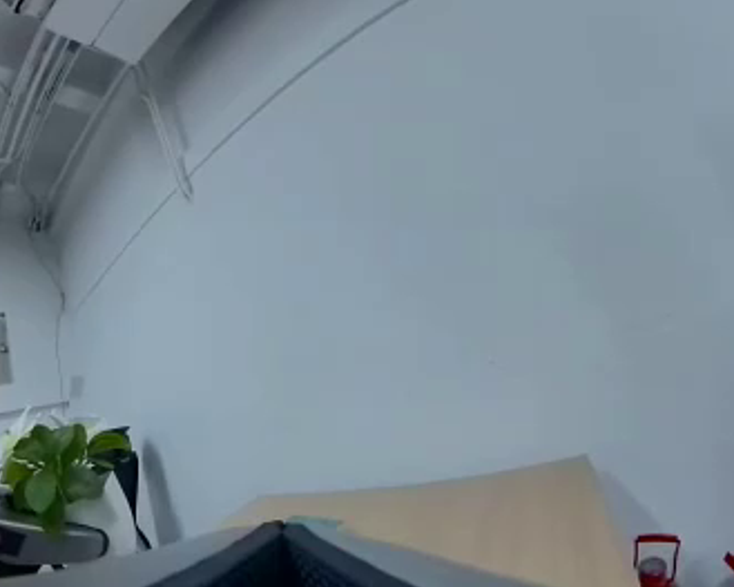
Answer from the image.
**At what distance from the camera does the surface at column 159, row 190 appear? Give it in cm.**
~141.2 centimeters

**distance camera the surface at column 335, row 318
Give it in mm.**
~982 millimeters

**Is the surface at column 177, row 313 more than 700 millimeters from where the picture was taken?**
yes

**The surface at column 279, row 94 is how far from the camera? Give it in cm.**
~114.2 centimeters

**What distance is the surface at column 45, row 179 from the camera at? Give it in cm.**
~177.8 centimeters

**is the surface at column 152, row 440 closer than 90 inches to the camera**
yes

